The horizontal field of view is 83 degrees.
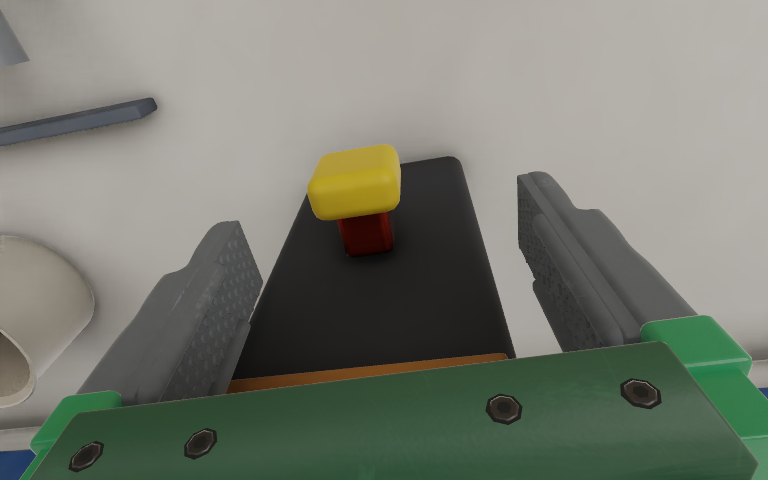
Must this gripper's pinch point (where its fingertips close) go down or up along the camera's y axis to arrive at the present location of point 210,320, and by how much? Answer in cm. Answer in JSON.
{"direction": "down", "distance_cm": 2.5}

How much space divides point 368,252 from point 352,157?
4.1cm

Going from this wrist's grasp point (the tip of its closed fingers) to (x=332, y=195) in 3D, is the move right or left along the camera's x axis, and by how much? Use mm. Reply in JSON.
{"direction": "left", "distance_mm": 19}

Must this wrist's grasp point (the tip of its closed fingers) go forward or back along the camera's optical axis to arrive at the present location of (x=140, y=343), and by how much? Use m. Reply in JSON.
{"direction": "back", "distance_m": 0.054}

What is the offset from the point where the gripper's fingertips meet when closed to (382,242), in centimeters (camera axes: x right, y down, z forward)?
(0.0, 0.4, 3.0)

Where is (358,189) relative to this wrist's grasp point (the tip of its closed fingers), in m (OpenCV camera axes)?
(-0.009, -0.016, 0.010)

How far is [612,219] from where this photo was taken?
0.974ft

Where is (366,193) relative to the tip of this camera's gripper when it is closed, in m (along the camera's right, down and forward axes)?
(-0.006, -0.015, 0.010)

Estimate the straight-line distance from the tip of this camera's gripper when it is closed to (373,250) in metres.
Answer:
0.033

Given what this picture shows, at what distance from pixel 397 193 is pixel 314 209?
0.109 ft

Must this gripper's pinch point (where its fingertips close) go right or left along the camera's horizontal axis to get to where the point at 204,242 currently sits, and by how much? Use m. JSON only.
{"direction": "left", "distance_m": 0.056}

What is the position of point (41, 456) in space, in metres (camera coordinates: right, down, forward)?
(-0.062, 0.039, 0.078)

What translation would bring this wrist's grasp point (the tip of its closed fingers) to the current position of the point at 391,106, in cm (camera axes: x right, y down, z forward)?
(0.6, -7.8, 10.9)

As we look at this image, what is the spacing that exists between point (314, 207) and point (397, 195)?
0.108 ft

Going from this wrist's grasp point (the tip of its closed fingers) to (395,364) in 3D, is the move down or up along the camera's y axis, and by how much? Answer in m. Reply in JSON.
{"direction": "down", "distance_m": 0.040}

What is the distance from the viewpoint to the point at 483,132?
0.269 m

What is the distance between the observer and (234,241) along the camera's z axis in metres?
0.144

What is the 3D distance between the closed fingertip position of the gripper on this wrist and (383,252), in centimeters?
3.4

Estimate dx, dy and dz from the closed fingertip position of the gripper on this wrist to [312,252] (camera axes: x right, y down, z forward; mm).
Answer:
(-32, 9, 49)

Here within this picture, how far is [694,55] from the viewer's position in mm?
241
